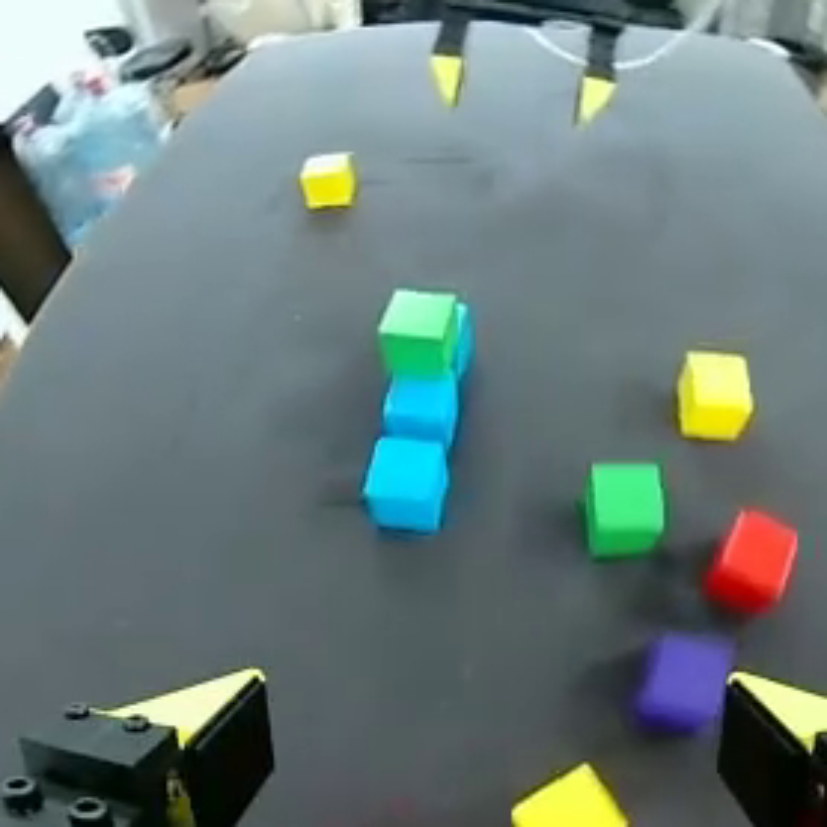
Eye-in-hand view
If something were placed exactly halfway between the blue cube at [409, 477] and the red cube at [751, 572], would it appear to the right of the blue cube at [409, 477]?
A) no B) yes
B)
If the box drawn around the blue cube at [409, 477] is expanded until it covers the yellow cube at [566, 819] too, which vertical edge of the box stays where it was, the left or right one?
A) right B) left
B)
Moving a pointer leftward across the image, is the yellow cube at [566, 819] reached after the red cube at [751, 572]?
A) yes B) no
A)
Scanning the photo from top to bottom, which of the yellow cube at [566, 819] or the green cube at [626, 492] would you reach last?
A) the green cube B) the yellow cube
B)
